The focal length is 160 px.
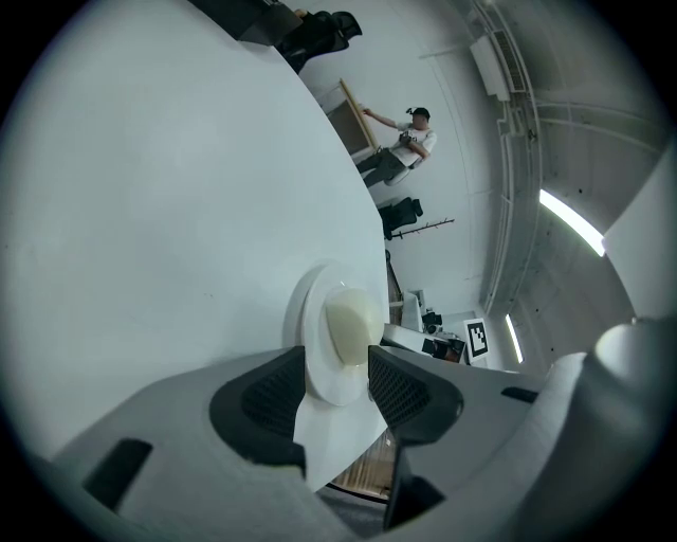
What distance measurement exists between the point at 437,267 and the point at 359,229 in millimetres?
4237

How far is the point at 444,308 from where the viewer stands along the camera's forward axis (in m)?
4.721

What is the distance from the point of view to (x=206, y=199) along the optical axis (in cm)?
7.7

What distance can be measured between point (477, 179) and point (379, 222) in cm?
340.2

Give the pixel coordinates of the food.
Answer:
(348, 326)

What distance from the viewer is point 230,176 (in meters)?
0.092

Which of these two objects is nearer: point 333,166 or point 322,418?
point 322,418

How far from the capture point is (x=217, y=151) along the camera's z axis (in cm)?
8.2

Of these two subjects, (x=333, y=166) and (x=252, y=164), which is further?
(x=333, y=166)

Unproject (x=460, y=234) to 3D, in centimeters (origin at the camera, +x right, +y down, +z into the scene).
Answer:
(270.6, -78.2, 301.4)

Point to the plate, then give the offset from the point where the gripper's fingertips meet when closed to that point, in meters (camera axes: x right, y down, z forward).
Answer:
(337, 365), offset (-0.009, 0.046, 0.040)

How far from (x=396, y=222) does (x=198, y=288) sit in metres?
3.216

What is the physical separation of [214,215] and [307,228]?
92mm

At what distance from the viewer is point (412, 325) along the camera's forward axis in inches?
49.76

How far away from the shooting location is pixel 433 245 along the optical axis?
3367mm

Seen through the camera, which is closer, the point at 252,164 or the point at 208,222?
the point at 208,222

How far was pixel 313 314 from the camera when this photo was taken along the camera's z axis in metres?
0.135

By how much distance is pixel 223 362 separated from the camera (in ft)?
0.228

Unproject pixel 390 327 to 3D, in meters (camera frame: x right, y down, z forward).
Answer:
(0.072, 0.080, 0.207)
